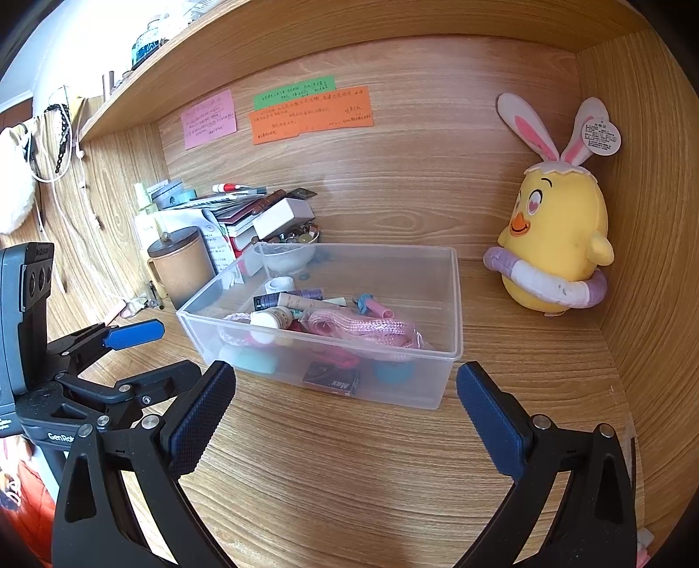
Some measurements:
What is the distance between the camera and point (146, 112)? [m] It's roughly 0.315 m from the lens.
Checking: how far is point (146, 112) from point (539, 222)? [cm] Estimated: 62.9 cm.
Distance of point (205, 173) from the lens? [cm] Close to 46.0 cm.
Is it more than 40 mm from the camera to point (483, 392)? yes
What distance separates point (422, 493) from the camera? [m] 0.143 m or so.
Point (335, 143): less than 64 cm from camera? yes
